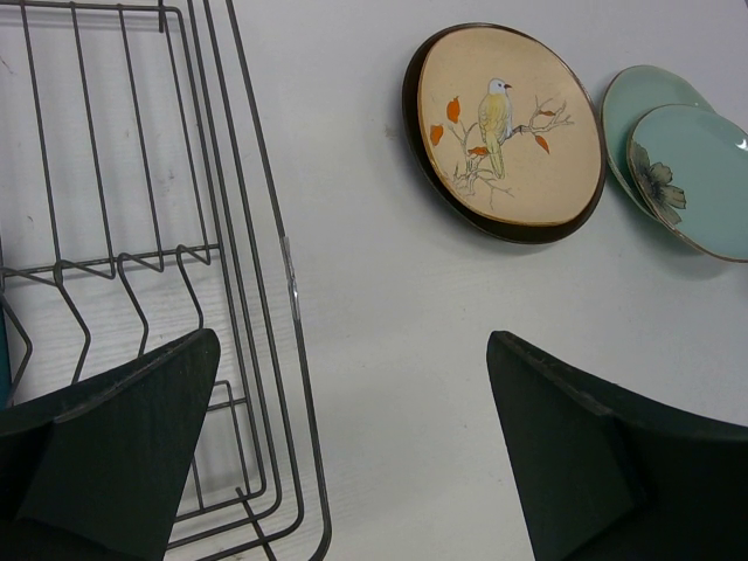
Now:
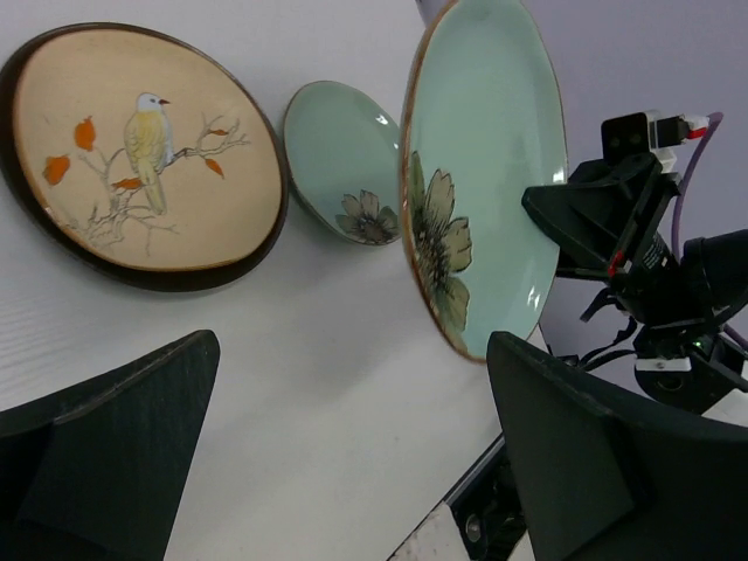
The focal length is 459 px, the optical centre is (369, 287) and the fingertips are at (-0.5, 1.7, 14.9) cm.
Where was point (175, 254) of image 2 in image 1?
[510, 211]
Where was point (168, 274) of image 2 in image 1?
[504, 224]
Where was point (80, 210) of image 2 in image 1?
[448, 167]
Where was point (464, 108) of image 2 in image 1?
out of view
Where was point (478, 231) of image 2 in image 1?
out of view
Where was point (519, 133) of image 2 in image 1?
out of view
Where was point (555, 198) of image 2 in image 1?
out of view
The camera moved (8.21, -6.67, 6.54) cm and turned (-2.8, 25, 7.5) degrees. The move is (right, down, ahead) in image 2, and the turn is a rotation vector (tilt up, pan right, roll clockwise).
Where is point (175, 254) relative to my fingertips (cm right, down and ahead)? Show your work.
In image 1: (510, 211)
Lens distortion: small
Corrected for the turn = (510, 211) rotated by (2.8, -25, -7.5) degrees = (294, 186)
Parallax in x = 294 − 175 = 119 px
Pixels from centre = 294 − 369 = -75 px
Depth = (focal length × move right − pixels from centre × move ahead) / parallax = (459 × 8.21 − (-75) × 6.54) / 119 = (3768.39 − (-490.5)) / 119 = 4258.89 / 119 = 35.8 cm
Right of the camera = (x − centre x) × depth / focal length = (175 − 369) × 35.8 / 459 = -15.1 cm
Down from the camera = (y − centre y) × depth / focal length = (254 − 287) × 35.8 / 459 = -2.6 cm
Offset = (right, down, depth) − fingertips = (-15.1, -2.6, 35.8) − (-0.5, 1.7, 14.9) = (-14.6, -4.3, 20.9) cm
Between the fingers? no
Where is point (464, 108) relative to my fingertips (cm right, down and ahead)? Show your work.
In image 1: out of view, so can't triangulate
Estimated depth ≈ 23.2 cm
Right of the camera ≈ 4.9 cm
Down from the camera ≈ -9.2 cm
Offset = (right, down, depth) − fingertips = (4.9, -9.2, 23.2) − (-0.5, 1.7, 14.9) = (5.4, -10.9, 8.3) cm
Between the fingers? no
